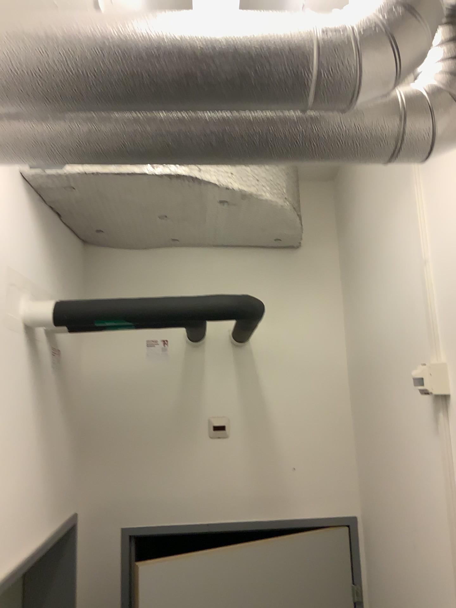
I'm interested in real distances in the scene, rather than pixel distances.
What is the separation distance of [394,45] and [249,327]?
102cm

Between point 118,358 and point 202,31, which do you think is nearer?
point 202,31

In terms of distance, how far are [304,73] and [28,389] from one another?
4.07 ft

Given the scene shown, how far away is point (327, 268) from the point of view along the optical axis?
7.86ft

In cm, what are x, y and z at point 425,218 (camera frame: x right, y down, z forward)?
(56, -22, 144)

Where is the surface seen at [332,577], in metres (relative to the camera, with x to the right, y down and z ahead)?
(0.43, 1.15, 2.08)

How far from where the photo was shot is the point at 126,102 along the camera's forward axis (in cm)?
81

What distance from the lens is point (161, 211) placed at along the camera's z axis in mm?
1882

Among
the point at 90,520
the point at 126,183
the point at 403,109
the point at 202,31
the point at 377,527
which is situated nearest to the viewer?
the point at 202,31

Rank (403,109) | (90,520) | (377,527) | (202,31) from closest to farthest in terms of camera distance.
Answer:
(202,31)
(403,109)
(377,527)
(90,520)

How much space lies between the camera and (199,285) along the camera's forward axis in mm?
2301

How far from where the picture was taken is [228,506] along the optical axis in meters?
2.15

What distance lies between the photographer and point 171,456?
2.17 meters

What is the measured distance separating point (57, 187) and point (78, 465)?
117 centimetres

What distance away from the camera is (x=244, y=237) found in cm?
223

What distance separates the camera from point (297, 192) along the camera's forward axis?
2473 millimetres

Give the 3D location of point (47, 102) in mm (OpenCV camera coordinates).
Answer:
(-291, -316, 820)

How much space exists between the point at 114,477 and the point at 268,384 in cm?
77

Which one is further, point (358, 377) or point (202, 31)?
point (358, 377)

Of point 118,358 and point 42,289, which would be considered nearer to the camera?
point 42,289

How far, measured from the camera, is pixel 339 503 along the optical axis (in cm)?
219

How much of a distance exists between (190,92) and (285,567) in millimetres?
1852

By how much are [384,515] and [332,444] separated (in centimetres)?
44
